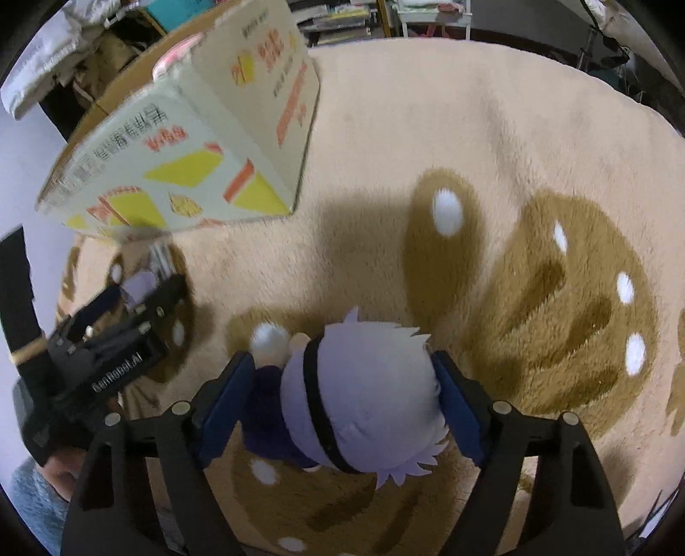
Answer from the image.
Of the point at (413, 415) and the point at (438, 467), the camera is closer to the point at (413, 415).
Straight-line distance, the point at (561, 201) to the point at (261, 73): 0.185 m.
The range offset of the point at (395, 187) beyond the point at (261, 73) is 0.048 m.
Looking through the camera, the point at (317, 410) is about 0.089 m away.
The estimated distance from the point at (317, 410) to the point at (413, 415) is 0.036 m.
Relative to the camera, the point at (561, 201) sits at a depth of 0.114 m.
The camera sees the point at (529, 243) at a depth of 0.119 m.
